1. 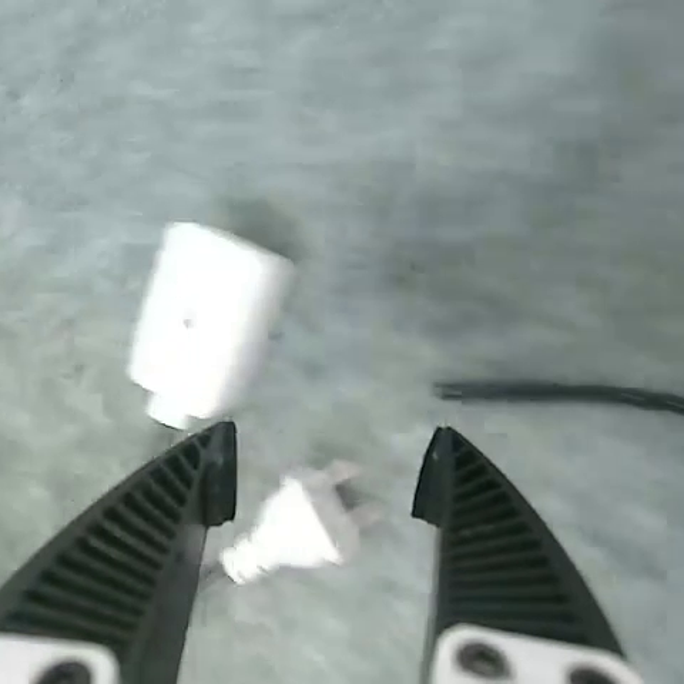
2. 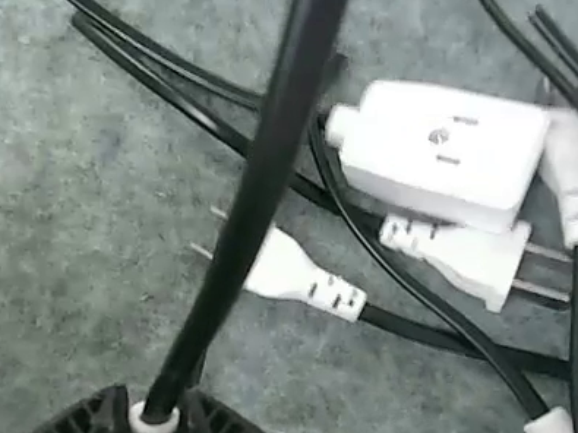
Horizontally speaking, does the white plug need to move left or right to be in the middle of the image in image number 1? right
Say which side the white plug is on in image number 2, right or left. right
